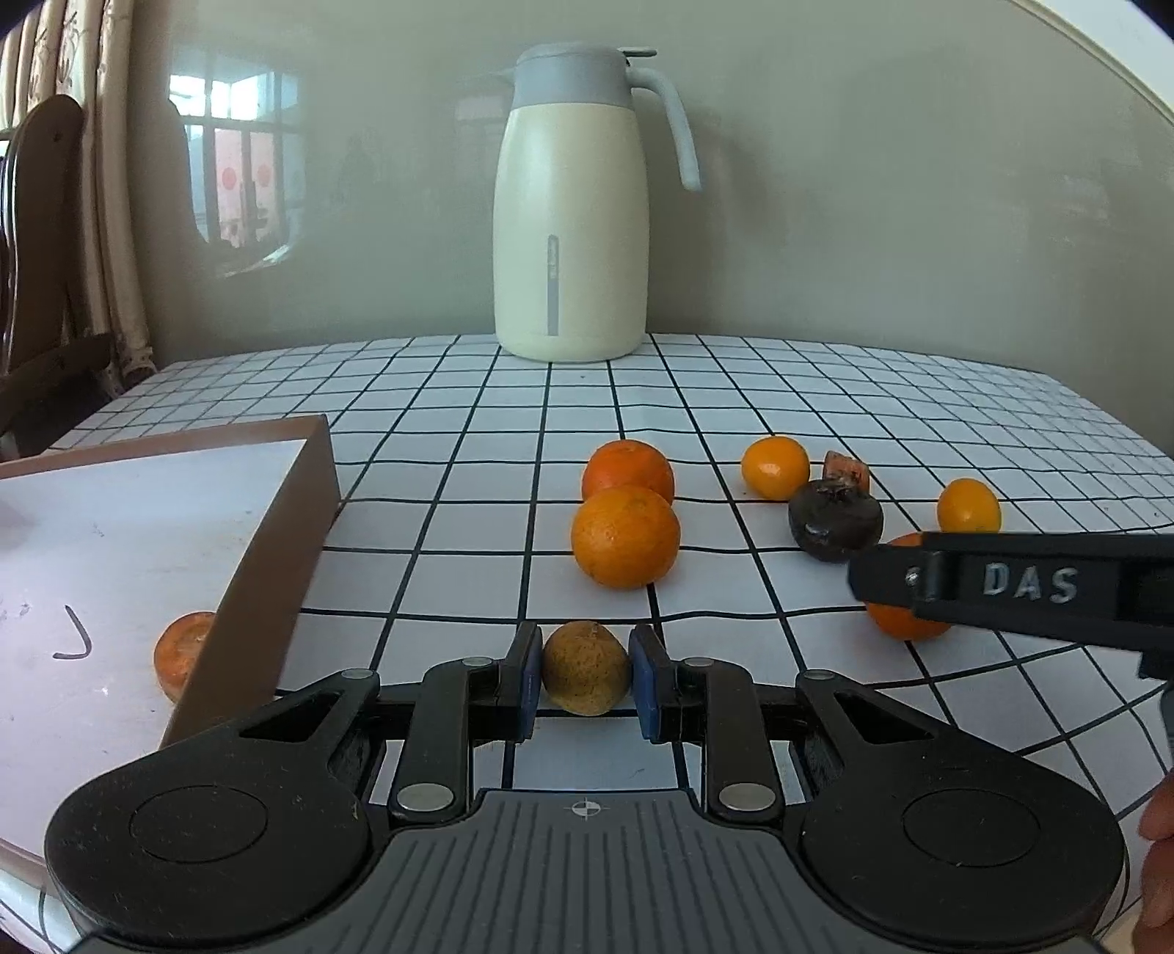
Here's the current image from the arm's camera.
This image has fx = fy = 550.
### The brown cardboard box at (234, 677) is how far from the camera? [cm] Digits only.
12.3

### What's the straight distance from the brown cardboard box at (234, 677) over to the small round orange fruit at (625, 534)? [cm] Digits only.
13.2

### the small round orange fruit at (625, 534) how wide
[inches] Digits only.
1.5

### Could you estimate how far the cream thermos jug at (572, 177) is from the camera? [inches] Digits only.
14.1

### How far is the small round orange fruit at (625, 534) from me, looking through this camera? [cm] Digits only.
18.6

